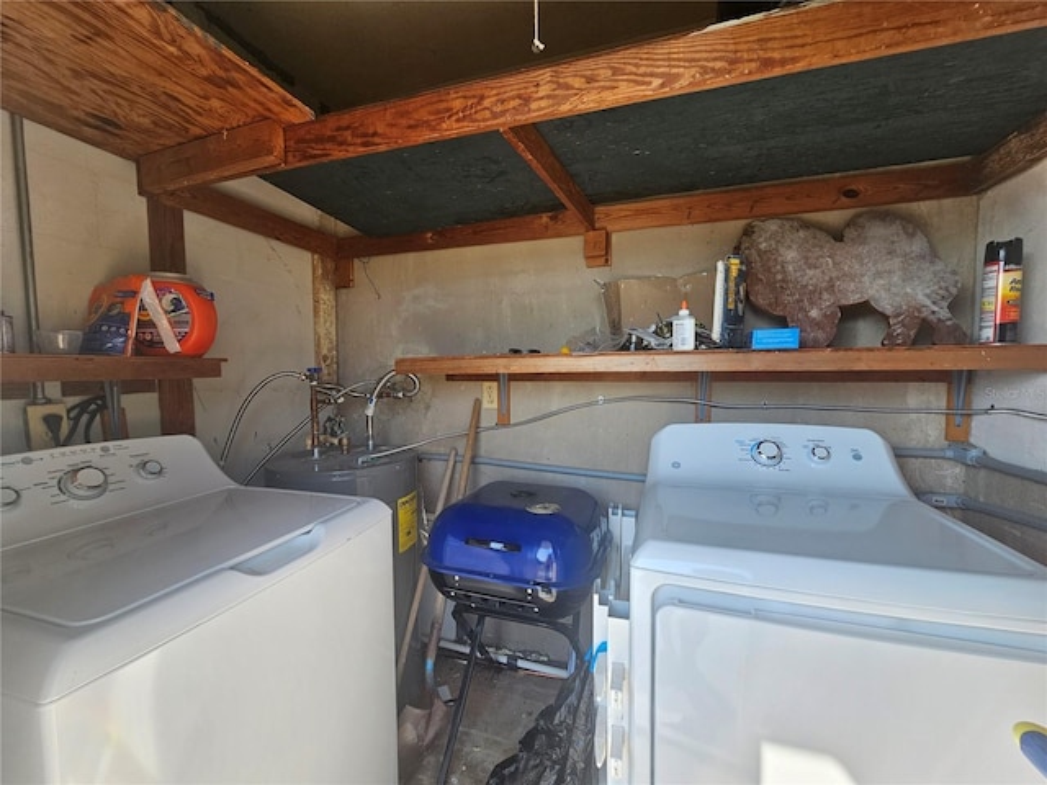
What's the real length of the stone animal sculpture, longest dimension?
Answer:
2.0 feet
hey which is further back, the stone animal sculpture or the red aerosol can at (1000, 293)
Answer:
the stone animal sculpture
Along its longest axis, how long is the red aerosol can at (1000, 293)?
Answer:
0.8 feet
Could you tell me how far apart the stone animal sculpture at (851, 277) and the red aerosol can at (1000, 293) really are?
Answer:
1.1 feet
